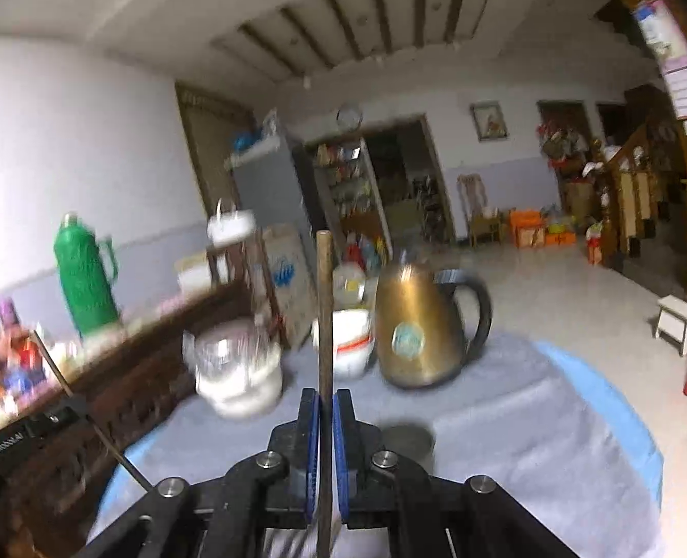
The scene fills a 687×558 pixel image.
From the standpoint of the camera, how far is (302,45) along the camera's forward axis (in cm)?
268.5

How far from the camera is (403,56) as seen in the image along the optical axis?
3424mm

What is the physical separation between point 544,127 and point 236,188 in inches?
174.66

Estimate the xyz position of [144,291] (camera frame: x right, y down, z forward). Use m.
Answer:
(-1.225, 0.047, 1.679)

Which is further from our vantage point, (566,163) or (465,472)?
(566,163)

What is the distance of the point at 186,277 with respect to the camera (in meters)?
1.817

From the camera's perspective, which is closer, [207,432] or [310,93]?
[207,432]

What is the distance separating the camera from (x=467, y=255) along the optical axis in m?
3.874

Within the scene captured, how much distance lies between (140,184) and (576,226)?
4980 mm

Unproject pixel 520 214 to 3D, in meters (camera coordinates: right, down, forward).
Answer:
(2.318, -0.897, 3.647)

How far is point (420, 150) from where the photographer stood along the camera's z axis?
4503 mm

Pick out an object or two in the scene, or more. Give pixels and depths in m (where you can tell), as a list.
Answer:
- round dark container [406,439]: 0.294 m
- bagged white bowl [236,379]: 0.510 m
- gold kettle [414,331]: 0.483 m
- red band [352,346]

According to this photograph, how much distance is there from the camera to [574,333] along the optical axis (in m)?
1.510

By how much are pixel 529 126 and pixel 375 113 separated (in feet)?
7.716

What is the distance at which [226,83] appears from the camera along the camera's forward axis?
286.3 cm

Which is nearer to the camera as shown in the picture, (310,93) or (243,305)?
(243,305)

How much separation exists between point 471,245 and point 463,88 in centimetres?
236.5

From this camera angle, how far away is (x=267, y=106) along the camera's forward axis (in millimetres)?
3953
